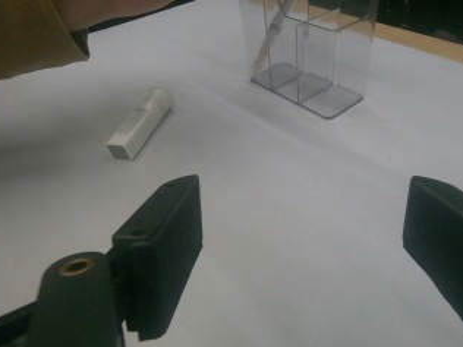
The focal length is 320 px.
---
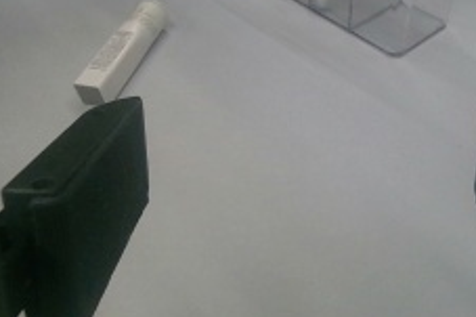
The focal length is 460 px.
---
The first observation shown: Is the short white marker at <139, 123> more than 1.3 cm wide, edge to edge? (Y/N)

Y

